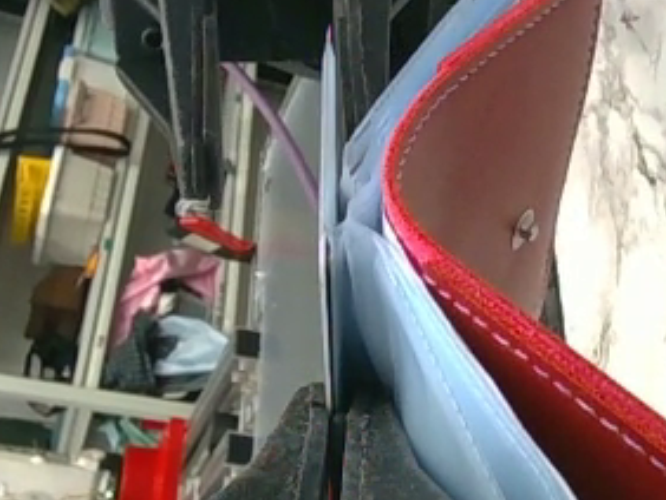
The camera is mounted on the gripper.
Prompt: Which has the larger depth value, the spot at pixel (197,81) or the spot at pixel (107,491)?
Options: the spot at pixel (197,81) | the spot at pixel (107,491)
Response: the spot at pixel (107,491)

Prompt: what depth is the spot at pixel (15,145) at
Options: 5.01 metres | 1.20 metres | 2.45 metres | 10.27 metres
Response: 2.45 metres

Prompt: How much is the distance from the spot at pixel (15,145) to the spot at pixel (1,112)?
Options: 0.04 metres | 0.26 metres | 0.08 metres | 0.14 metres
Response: 0.14 metres

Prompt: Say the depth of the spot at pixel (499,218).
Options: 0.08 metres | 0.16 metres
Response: 0.16 metres

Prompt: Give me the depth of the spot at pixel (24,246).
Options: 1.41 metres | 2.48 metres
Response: 2.48 metres

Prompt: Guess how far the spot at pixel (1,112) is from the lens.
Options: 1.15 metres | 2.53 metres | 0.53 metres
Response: 2.53 metres

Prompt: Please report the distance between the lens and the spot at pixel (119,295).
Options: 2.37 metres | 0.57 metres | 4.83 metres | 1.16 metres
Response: 2.37 metres

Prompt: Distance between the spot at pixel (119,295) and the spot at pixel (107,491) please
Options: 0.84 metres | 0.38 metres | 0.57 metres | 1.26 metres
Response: 1.26 metres

